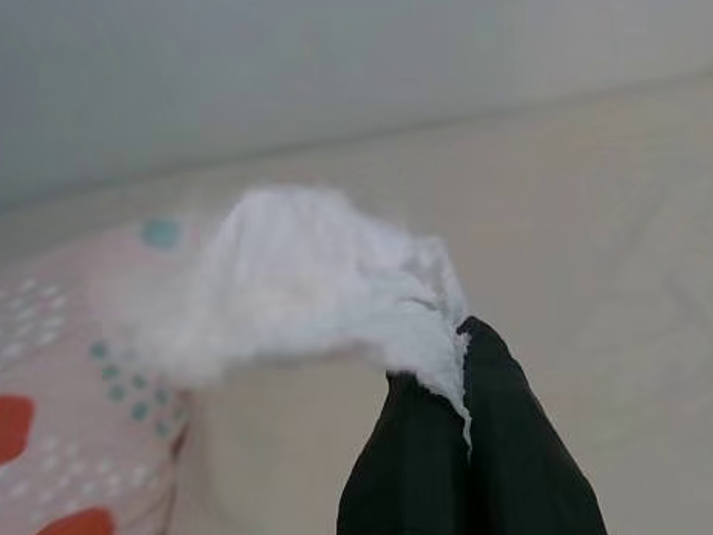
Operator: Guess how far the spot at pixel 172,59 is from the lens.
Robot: Roughly 873mm from the viewpoint.
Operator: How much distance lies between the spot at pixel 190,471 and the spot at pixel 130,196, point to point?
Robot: The distance is about 496mm.
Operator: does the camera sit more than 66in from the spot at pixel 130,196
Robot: nope
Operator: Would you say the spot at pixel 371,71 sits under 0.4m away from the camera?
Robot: nope
